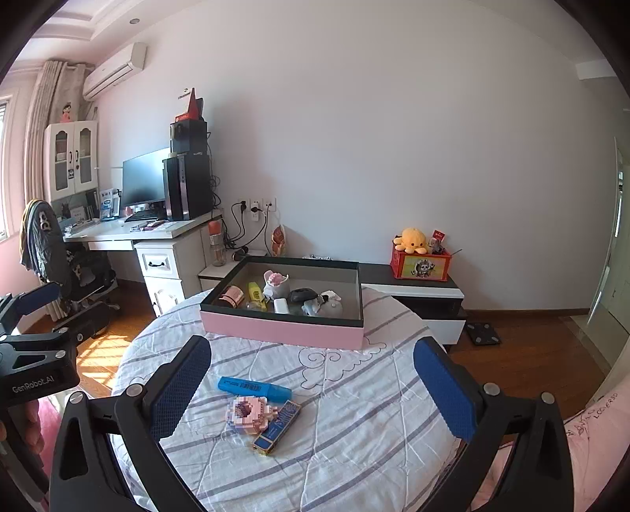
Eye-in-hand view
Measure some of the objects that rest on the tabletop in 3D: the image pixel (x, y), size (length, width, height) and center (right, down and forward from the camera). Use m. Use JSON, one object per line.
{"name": "pink block toy", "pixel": [250, 415], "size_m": [0.062, 0.049, 0.024], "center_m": [-0.074, 0.188, 0.234]}

